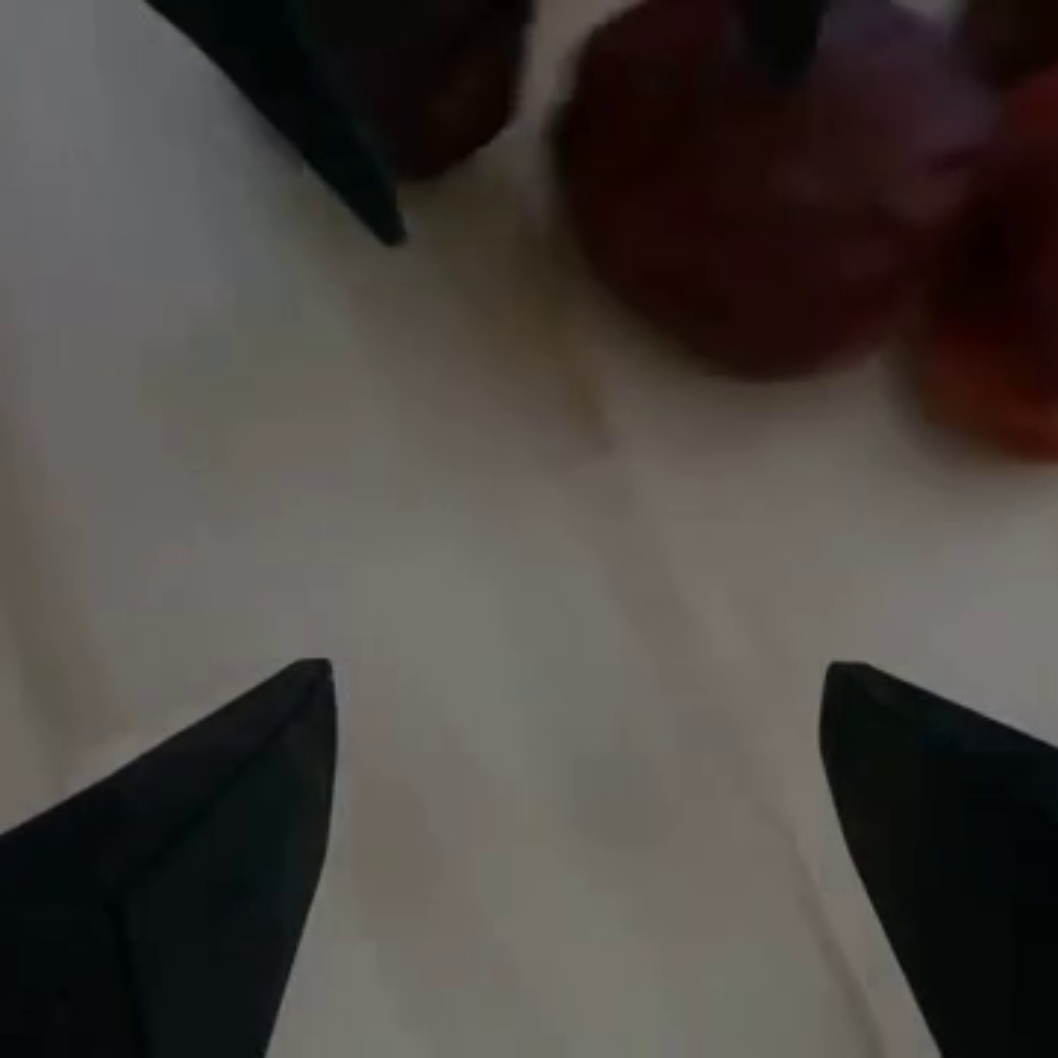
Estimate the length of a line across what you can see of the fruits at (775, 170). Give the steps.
True size ≈ 7.3 cm
Endpoints: (576, 71), (931, 248)
Size in pixels = √((931 − 576)² + (248 − 71)²) = 397 px
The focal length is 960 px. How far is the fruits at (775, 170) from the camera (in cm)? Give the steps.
Distance from the camera = focal length × true size ÷ size in pixels = 960 × 7.3 ÷ 397 = 17.7 cm
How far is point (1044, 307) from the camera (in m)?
0.184
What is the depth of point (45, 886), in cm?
5.8
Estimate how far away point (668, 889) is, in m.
0.198
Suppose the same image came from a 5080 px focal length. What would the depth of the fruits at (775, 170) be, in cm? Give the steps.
Distance from the camera = focal length × true size ÷ size in pixels = 5080 × 7.3 ÷ 397 = 93.4 cm
